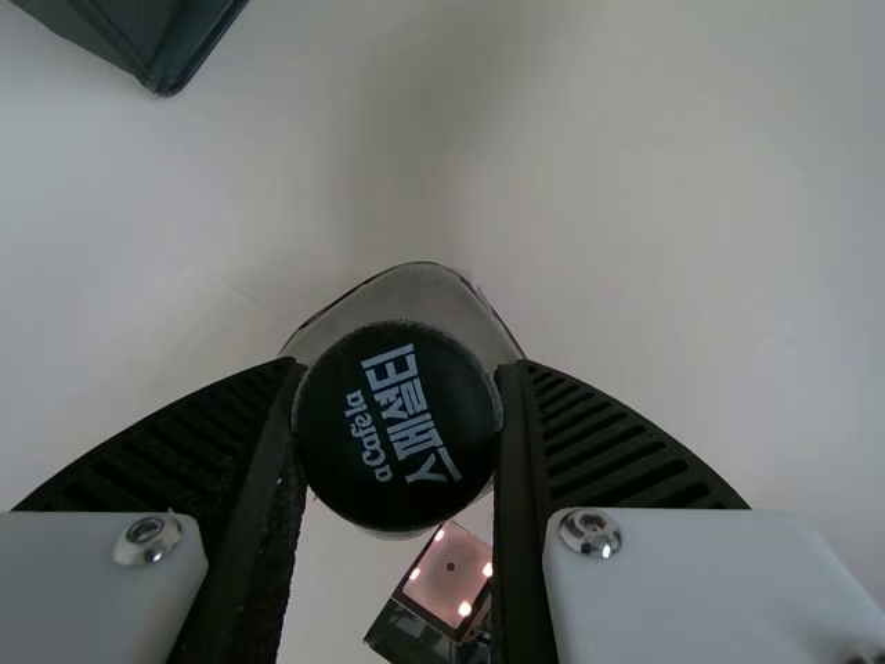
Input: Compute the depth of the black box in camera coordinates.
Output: 26.6 cm
